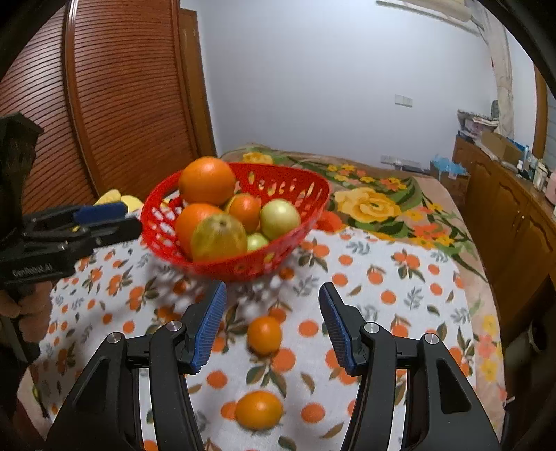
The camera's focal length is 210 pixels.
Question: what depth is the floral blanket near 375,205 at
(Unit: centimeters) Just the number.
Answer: 87

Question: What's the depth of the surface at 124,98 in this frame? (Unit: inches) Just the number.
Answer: 27

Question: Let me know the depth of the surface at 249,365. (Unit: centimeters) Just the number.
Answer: 18

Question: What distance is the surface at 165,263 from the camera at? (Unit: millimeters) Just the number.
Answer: 306

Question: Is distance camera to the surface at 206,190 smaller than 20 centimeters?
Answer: no

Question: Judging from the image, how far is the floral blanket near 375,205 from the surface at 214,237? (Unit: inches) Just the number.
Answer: 34

